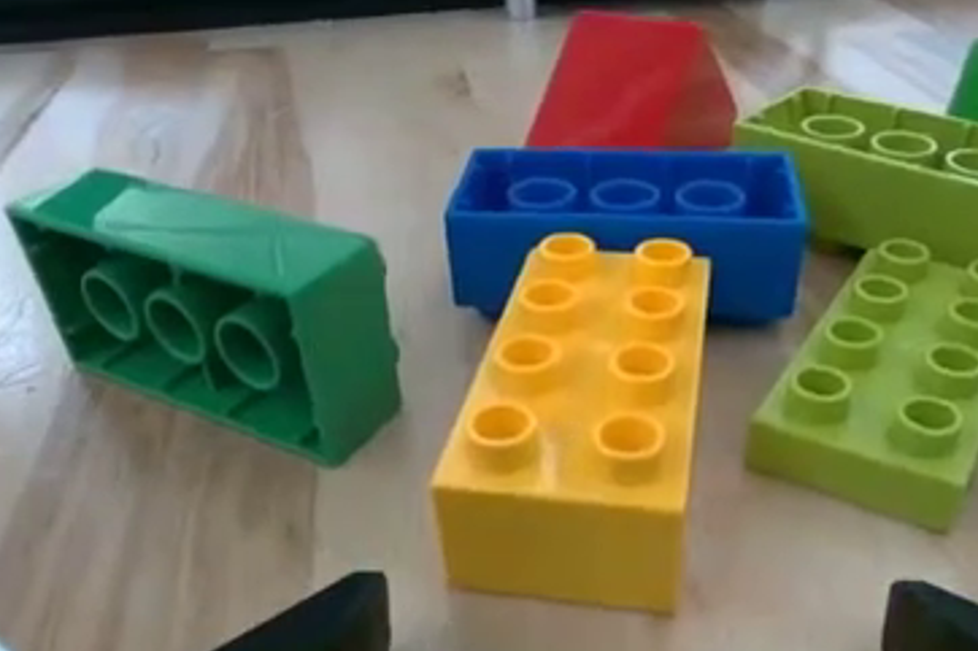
the yellow brick at (x=571, y=417) est. width	1.2 inches
deeper object, the blue brick at (x=622, y=222) vs the yellow brick at (x=571, y=417)	the blue brick
est. distance the yellow brick at (x=571, y=417) to the red brick at (x=633, y=87)	4.2 inches
